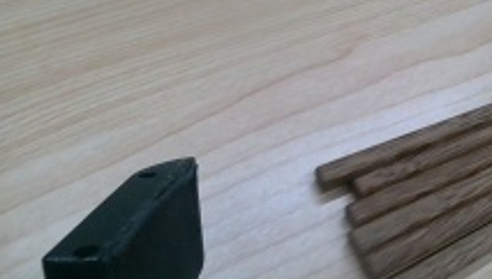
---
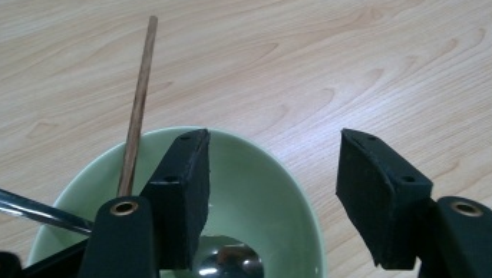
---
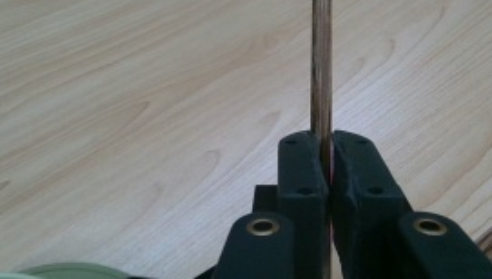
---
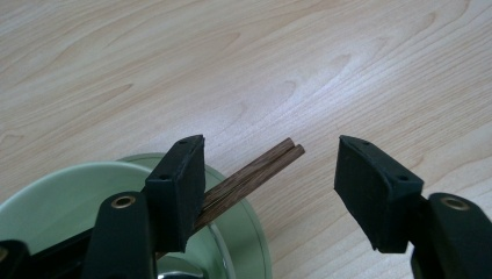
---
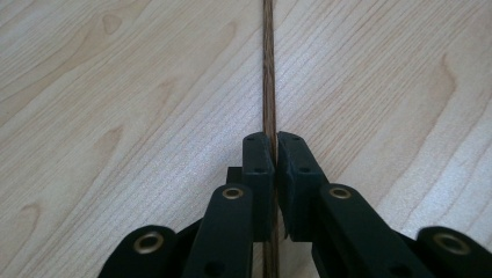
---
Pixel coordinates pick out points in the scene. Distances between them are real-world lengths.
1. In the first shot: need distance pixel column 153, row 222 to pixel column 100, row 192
approx. 7.3 centimeters
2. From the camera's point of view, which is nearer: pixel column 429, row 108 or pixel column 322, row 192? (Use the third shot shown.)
pixel column 322, row 192
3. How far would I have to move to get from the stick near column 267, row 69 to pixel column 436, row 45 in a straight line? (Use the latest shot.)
approx. 8.5 centimeters
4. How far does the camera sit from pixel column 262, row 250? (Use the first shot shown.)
approx. 13.6 centimeters
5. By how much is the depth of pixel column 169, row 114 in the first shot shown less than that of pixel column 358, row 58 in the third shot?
13.5 centimeters
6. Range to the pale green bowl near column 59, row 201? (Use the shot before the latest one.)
approx. 11.9 centimeters
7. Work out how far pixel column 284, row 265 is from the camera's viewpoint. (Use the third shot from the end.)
approx. 6.2 centimeters
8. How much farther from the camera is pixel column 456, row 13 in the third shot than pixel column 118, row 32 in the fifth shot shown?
17.4 centimeters
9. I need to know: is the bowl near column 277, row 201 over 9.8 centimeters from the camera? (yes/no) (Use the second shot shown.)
yes
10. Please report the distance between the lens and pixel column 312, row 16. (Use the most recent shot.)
approx. 13.7 centimeters
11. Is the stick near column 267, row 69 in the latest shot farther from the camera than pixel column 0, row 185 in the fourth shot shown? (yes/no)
no
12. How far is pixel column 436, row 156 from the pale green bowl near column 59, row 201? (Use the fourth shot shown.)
approx. 22.8 centimeters
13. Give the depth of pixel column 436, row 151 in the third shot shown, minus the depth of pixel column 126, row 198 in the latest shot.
13.9 centimeters
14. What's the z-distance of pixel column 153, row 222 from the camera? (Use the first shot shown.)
approx. 7.9 centimeters
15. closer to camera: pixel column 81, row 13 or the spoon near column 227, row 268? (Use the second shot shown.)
the spoon near column 227, row 268
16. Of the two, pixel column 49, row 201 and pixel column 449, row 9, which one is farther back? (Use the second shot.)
pixel column 449, row 9
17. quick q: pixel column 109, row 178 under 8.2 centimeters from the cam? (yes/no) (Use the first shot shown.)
no
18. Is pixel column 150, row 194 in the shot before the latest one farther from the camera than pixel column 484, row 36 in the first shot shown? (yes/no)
no
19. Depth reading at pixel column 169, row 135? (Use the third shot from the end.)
approx. 27.0 centimeters
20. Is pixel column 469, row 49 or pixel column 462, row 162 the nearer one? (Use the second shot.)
pixel column 462, row 162
